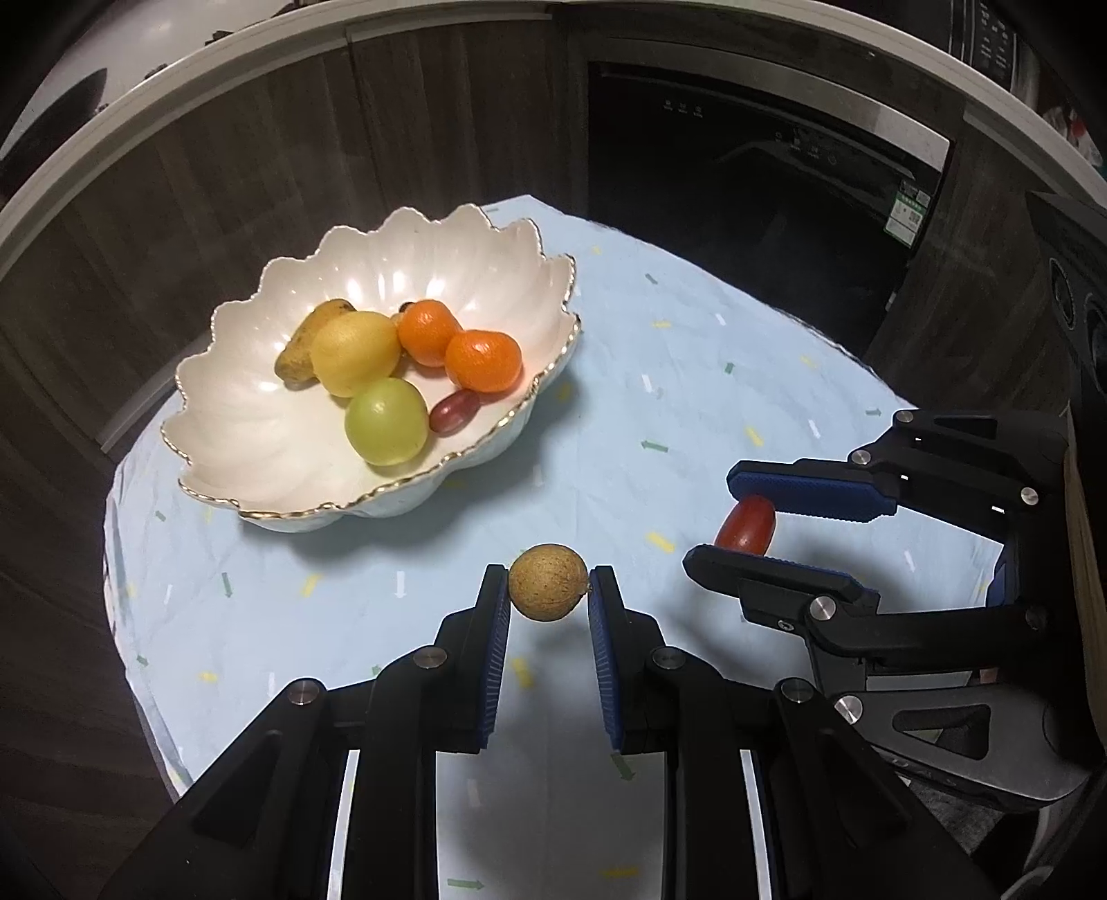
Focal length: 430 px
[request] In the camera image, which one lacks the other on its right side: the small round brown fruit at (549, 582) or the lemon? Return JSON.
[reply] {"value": "the small round brown fruit"}
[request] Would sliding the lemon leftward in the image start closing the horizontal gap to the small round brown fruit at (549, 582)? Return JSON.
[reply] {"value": "no"}
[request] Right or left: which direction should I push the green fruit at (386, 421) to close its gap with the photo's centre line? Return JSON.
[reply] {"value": "right"}
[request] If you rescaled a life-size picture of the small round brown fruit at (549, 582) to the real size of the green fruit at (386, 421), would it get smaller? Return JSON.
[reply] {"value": "no"}
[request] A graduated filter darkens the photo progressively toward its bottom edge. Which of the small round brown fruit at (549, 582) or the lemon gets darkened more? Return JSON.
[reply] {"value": "the small round brown fruit"}
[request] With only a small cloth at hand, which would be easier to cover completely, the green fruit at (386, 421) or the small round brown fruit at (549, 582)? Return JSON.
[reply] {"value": "the small round brown fruit"}
